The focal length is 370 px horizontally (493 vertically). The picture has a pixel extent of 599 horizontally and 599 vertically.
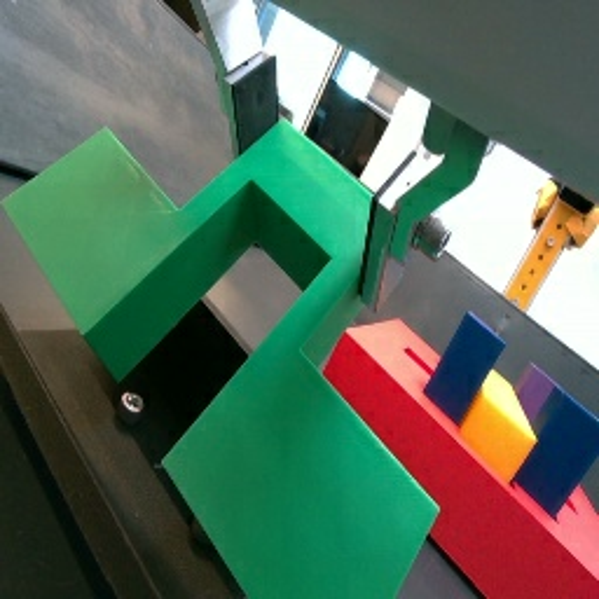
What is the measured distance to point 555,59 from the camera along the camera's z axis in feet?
0.18

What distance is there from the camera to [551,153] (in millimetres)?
61

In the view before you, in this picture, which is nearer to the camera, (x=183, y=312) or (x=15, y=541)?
(x=15, y=541)

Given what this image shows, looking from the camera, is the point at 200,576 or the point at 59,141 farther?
the point at 59,141

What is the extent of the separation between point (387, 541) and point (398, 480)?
0.48 inches

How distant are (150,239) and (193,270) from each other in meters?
0.02

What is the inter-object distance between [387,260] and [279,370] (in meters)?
0.04

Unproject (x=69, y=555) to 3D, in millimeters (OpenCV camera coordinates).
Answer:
(-68, 59, 110)

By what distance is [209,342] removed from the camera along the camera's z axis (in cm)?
16.7

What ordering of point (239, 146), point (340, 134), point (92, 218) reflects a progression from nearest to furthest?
point (92, 218) → point (239, 146) → point (340, 134)

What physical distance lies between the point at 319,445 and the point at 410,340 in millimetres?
328

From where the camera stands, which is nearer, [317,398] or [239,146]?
[317,398]

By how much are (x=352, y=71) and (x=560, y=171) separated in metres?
3.57

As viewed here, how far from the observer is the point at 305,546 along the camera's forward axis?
3.61 inches

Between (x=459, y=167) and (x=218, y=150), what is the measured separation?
0.44 m

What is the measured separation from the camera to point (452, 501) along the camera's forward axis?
23.5 centimetres

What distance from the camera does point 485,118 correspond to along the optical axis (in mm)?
66

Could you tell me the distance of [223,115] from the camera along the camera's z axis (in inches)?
20.27

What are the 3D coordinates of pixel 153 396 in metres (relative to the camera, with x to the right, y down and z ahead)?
(-0.066, 0.035, 0.173)

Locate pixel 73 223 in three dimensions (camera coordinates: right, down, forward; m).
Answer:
(-0.081, -0.021, 0.134)

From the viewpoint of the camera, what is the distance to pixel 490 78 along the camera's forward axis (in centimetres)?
6.1

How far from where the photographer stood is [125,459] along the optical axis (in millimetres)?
139

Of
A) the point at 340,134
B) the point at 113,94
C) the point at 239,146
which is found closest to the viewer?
the point at 239,146
